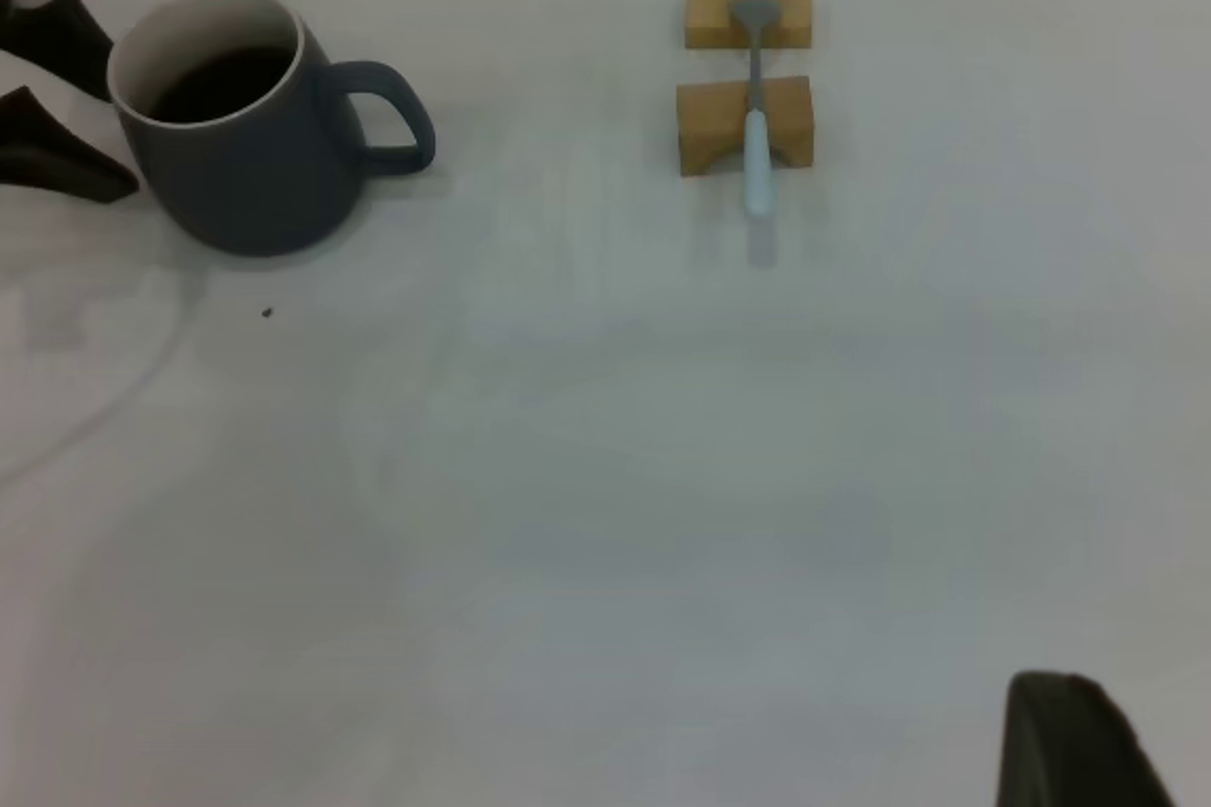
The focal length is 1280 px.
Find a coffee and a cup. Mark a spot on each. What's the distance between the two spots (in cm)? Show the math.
Coffee: at (241, 77), depth: about 58.3 cm
Cup: at (261, 178), depth: about 53.9 cm
Difference across the image: about 5.8 cm
Depth difference = 58.3 - 53.9 = 4.4 cm
Distance = sqrt(difference across the image^2 + depth difference^2) = sqrt(5.8^2 + 4.4^2) = 7.3 cm
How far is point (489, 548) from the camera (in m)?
0.505
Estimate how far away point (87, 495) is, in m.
0.521
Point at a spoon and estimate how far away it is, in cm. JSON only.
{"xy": [753, 9], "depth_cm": 62.2}
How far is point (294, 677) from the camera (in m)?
0.481
